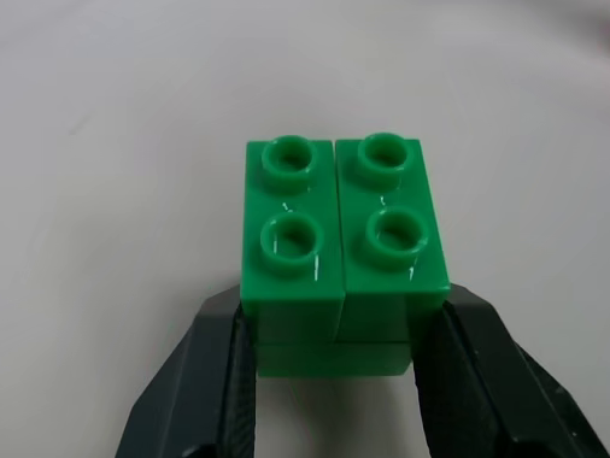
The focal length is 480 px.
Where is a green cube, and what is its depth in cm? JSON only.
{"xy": [292, 285], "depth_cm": 7.7}
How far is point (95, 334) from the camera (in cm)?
10.8
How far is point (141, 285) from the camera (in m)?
0.12
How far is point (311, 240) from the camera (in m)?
0.08
